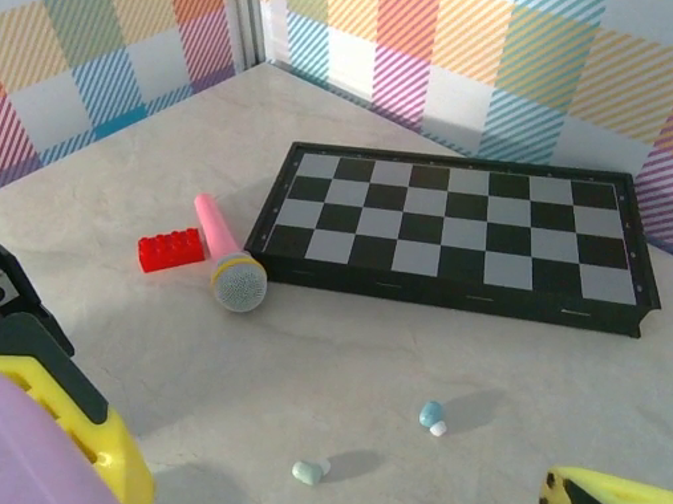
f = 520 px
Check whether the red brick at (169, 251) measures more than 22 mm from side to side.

yes

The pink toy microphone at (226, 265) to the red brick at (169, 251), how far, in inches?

3.7

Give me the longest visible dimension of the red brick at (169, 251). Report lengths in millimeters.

66

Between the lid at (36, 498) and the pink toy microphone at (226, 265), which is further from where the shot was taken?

pink toy microphone

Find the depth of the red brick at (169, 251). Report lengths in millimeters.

529

